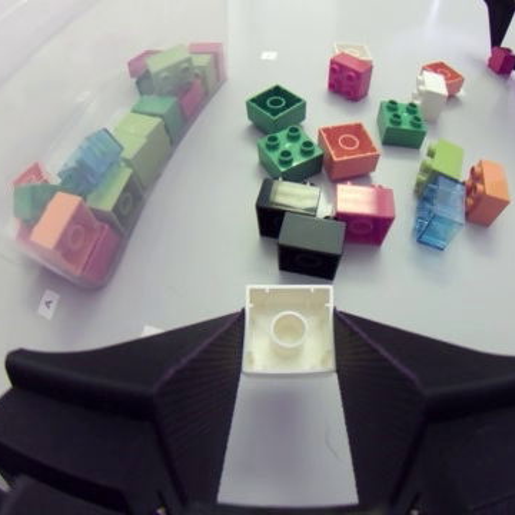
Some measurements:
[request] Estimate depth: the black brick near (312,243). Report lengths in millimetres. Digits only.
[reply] 153
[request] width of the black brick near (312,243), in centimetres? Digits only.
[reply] 3.0
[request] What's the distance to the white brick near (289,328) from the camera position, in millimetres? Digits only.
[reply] 114
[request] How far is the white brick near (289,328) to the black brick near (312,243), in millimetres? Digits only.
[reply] 50
